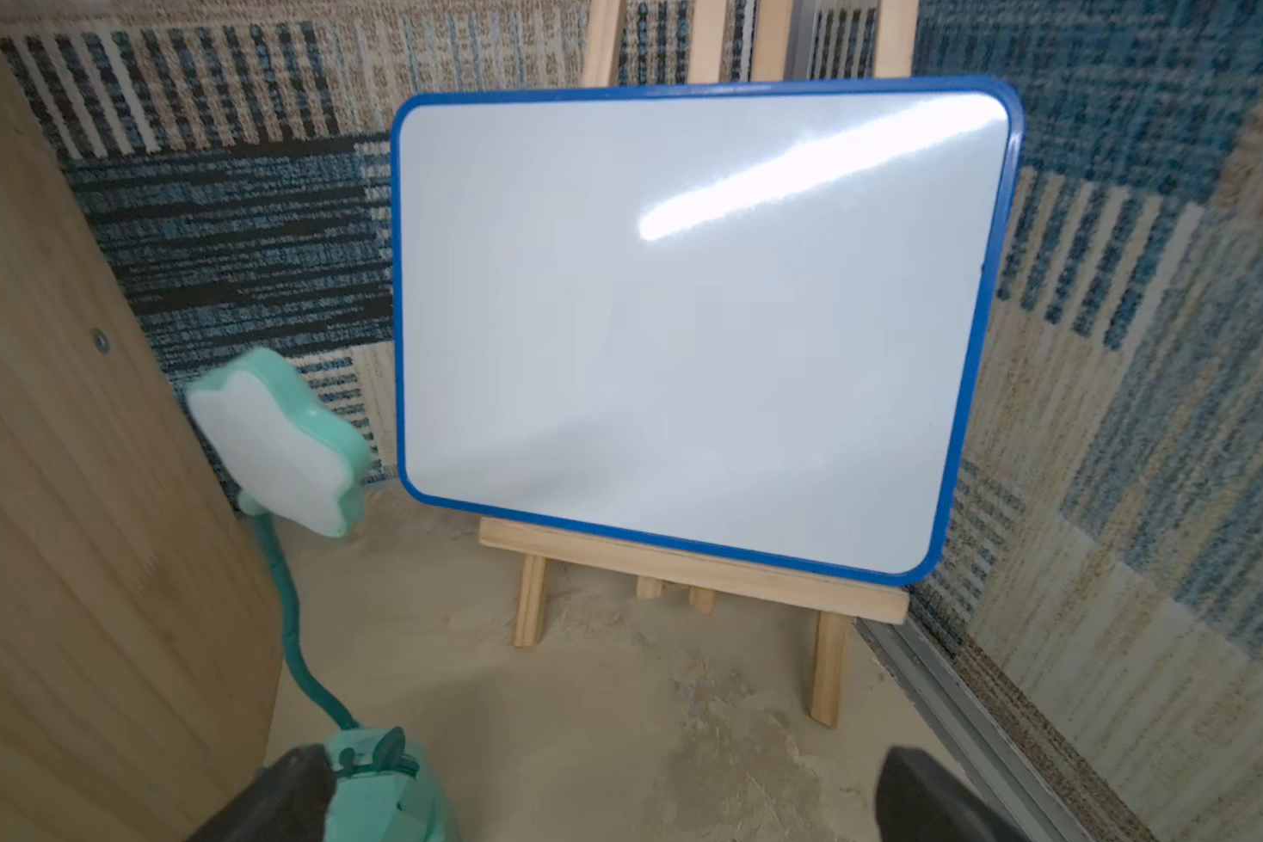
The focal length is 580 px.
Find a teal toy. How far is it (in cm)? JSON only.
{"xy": [294, 454], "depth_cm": 13.3}
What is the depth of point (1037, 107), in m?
0.275
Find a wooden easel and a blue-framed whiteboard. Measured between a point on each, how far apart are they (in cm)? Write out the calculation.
Wooden easel: pixel (845, 601), depth ≈ 29.0 cm
Blue-framed whiteboard: pixel (695, 275), depth ≈ 28.3 cm
Gap across the image ≈ 16.8 cm
Depth gap = 29.0 - 28.3 = 0.7 cm
Total distance = √(gap across the image² + depth gap²) = √(16.8² + 0.7²) = 16.8 cm
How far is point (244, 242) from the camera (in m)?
0.429
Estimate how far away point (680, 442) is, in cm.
30.3
